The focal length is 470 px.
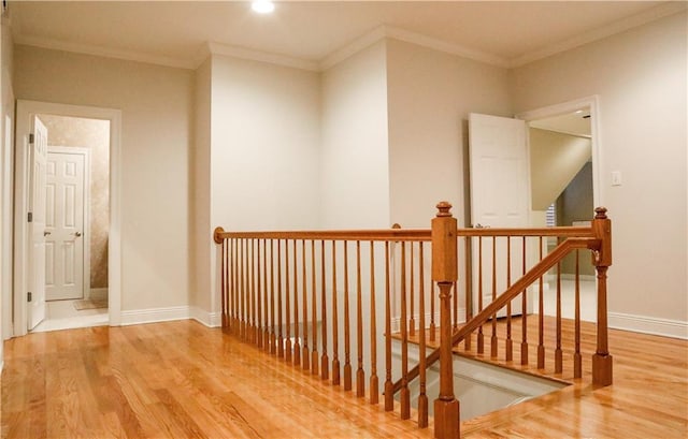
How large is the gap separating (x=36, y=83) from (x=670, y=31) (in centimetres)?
515

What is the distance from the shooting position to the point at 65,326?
4.30 metres

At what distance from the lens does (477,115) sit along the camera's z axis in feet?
14.2

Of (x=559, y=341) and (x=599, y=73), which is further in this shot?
(x=599, y=73)

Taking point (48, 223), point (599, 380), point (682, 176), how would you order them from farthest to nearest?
1. point (48, 223)
2. point (682, 176)
3. point (599, 380)

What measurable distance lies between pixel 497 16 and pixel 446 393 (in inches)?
121

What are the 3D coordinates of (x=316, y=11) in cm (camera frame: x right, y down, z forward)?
(-21, -160, 363)

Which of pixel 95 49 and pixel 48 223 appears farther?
pixel 48 223

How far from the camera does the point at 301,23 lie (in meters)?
3.84

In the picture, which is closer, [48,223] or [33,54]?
[33,54]

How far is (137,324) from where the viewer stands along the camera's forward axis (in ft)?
14.2

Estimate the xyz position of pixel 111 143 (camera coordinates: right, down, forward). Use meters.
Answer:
(-2.13, -0.70, 4.34)

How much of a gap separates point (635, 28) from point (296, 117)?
3.00 metres

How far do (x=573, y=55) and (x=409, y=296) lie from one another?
264 centimetres

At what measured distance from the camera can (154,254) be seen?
448 cm

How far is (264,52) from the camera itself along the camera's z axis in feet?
14.6

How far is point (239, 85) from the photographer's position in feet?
14.4

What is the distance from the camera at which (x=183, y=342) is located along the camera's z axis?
11.9 feet

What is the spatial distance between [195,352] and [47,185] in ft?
13.0

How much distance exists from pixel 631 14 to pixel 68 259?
21.7ft

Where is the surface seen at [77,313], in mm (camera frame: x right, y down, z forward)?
(-2821, 1003, 5020)

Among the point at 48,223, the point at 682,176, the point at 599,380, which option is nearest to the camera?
the point at 599,380

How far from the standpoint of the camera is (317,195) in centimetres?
478
